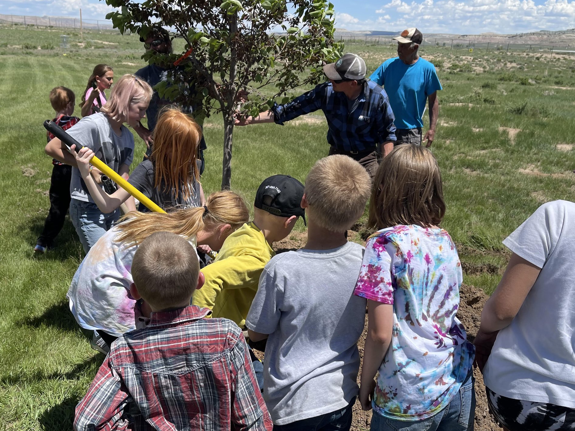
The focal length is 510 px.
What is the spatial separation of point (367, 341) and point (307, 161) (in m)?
7.70

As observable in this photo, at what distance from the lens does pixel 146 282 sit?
5.83ft

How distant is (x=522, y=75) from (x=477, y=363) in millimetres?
37399

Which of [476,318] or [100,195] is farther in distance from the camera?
[476,318]

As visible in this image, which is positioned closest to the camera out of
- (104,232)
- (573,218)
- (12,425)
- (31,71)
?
(573,218)

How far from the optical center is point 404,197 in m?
2.07

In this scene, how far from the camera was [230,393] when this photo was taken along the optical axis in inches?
73.9

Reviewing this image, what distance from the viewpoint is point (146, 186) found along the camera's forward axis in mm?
3613

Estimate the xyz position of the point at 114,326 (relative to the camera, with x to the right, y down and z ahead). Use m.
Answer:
(-0.96, 0.62, 2.81)

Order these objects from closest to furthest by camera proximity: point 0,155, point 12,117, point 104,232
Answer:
point 104,232 < point 0,155 < point 12,117

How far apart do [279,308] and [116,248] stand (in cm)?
111

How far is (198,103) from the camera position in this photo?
420 cm

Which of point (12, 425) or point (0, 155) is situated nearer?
point (12, 425)

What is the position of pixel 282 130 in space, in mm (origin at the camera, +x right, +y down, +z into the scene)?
(-124, -2204, 13244)

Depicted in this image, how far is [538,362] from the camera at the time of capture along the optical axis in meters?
1.90

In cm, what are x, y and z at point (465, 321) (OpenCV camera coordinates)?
(141, 85, 413)

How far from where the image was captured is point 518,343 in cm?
196

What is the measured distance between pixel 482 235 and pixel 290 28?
3557mm

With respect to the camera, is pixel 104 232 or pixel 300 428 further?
pixel 104 232

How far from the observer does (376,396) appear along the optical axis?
2082mm

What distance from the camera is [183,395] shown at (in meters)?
1.85

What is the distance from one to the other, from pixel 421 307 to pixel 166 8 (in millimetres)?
2932

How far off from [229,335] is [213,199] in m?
1.12
